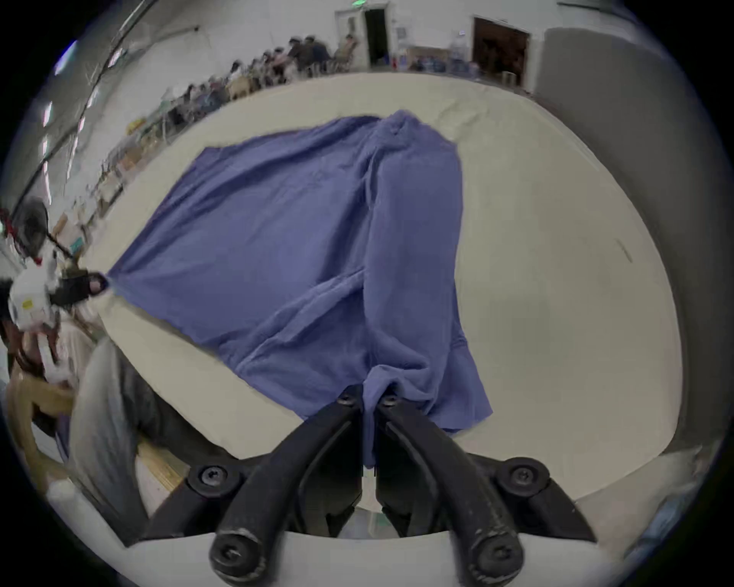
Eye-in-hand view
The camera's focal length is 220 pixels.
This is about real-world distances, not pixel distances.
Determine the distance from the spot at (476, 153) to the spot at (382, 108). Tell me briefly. approx 23.8 cm
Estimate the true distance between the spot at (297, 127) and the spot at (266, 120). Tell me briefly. Roughly 18.6 cm in a straight line.
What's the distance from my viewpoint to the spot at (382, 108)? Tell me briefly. About 33.4 cm.
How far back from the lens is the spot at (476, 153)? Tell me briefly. Close to 23.7 cm.
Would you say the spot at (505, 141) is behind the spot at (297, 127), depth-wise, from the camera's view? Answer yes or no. no
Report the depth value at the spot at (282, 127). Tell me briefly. 34.3 cm or so.
